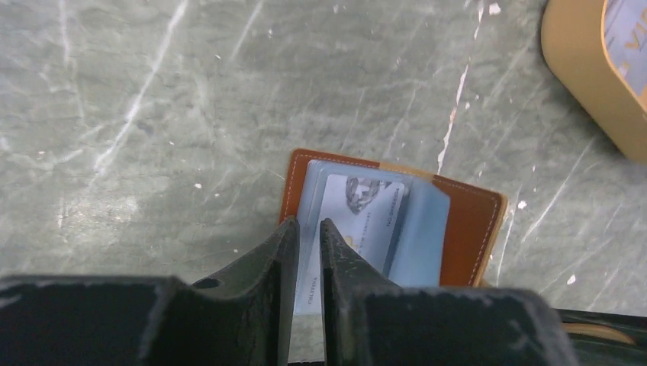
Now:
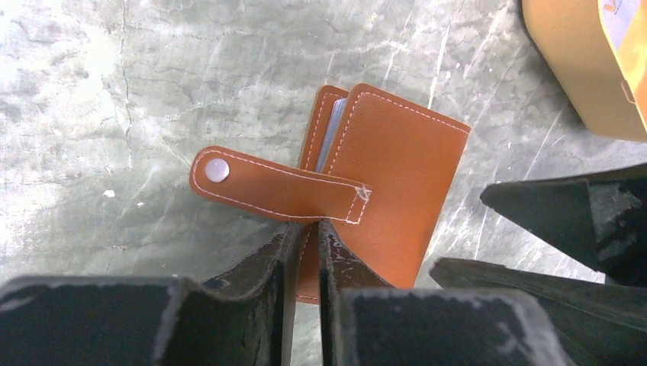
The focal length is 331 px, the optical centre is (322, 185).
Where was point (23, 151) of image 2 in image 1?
[151, 154]
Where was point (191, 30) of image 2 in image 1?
[260, 75]
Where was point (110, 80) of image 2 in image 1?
[205, 109]
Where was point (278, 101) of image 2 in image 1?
[319, 125]
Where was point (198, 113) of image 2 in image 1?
[260, 132]
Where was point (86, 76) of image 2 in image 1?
[191, 107]
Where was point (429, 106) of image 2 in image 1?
[448, 131]
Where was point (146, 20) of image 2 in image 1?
[231, 70]
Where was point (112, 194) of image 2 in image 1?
[199, 186]
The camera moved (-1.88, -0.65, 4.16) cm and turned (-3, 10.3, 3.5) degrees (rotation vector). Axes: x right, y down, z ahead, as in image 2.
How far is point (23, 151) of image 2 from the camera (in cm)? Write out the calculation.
Same point in image 1: (151, 154)
Lens distortion: small
Corrected for the turn = (151, 154) rotated by (3, -10.3, -3.5) degrees = (63, 145)
Parallax in x = 63 - 23 = 40 px
Pixels from centre = 63 - 322 = -259 px
Depth = (focal length × move right - pixels from centre × move ahead) / parallax = (331 × (-1.88) - (-259) × 4.16) / 40 = (-622.28 - (-1077.44)) / 40 = 455.16 / 40 = 11.4 cm
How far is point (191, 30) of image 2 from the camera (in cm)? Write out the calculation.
Same point in image 1: (260, 75)
Lens distortion: small
Corrected for the turn = (260, 75) rotated by (3, -10.3, -3.5) degrees = (186, 55)
Parallax in y = 55 - 30 = 25 px
Pixels from centre = 55 - 185 = -130 px
Depth = (focal length × move down - pixels from centre × move ahead) / parallax = (331 × (-0.65) - (-130) × 4.16) / 25 = (-215.15 - (-540.8)) / 25 = 325.65 / 25 = 13.0 cm
